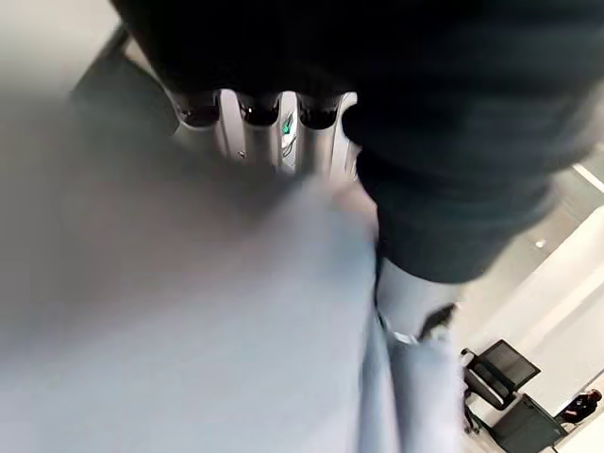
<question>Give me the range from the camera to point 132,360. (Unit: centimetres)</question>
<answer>Roughly 8.1 centimetres from the viewpoint.</answer>
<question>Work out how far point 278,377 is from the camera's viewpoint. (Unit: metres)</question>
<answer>Approximately 0.082 metres.</answer>
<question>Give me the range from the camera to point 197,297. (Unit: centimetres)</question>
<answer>It's roughly 8.9 centimetres from the lens.</answer>
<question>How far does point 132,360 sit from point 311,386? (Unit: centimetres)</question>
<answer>~4.9 centimetres</answer>
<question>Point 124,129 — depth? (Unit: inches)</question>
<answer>It's about 5.5 inches away.</answer>
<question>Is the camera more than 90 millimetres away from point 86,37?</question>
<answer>Yes.</answer>
